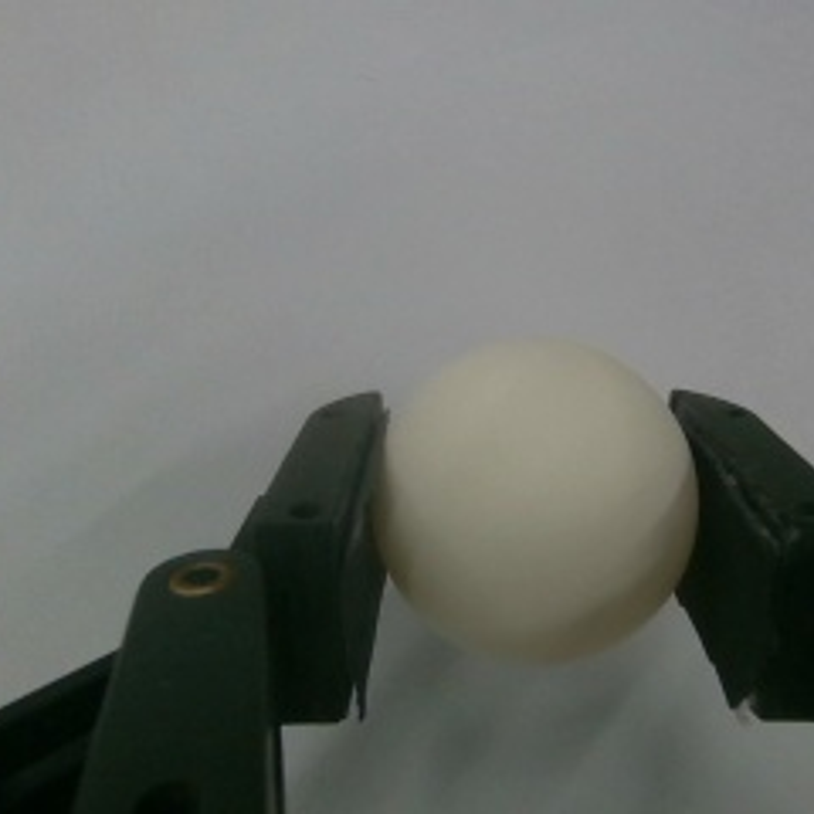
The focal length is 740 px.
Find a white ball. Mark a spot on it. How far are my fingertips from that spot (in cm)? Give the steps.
Where the fingertips would meet: pixel (517, 456), depth ≈ 11.4 cm
White ball: pixel (537, 500), depth ≈ 6.6 cm
Ahead = object depth - fingertip depth = 6.6 - 11.4 = -4.8 cm
Right of the fingertips ≈ -0.2 cm
Down from the fingertips ≈ 0.1 cm
Distance = √(ahead² + right² + down²) = √((-4.8)² + (-0.2)² + 0.1²) = 4.8 cm
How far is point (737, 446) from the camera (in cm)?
7.7
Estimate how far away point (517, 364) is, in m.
0.072
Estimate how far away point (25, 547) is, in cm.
12.2
